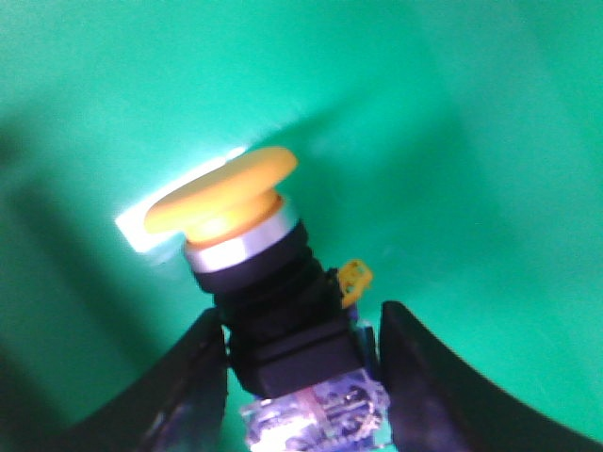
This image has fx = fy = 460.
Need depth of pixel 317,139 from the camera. roughly 15.8cm
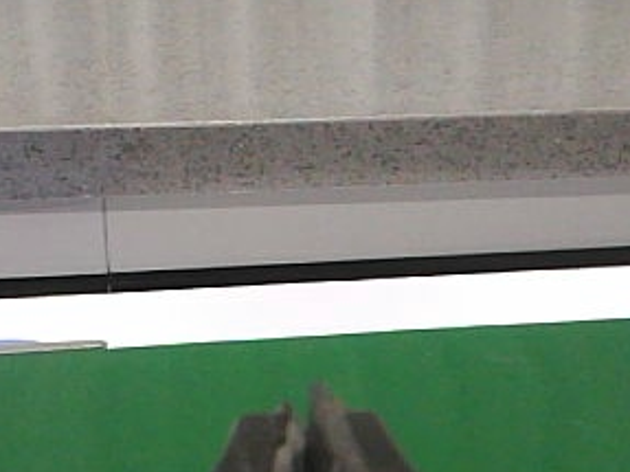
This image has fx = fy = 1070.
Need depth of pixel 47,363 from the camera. roughly 38.6cm
